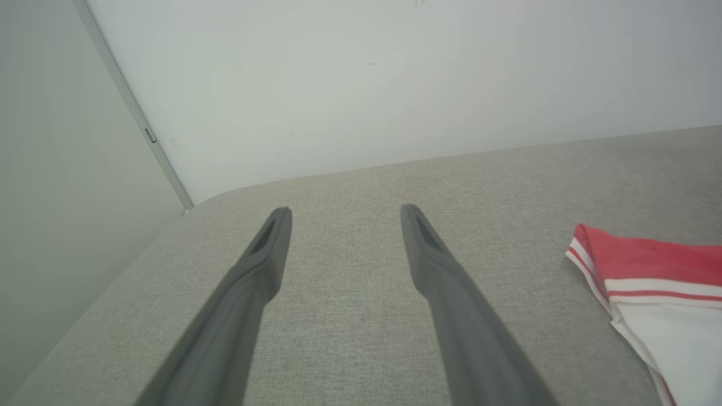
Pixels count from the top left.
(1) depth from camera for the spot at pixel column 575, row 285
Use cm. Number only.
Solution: 21.6
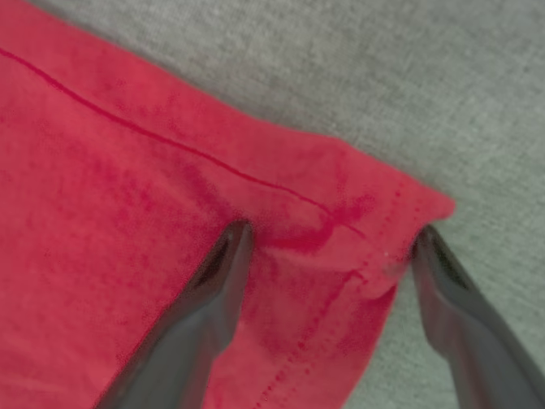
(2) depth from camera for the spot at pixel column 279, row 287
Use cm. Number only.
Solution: 9.7
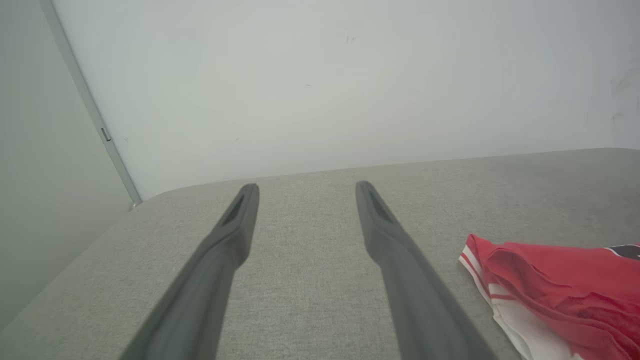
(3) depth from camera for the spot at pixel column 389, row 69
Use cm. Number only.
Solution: 58.9
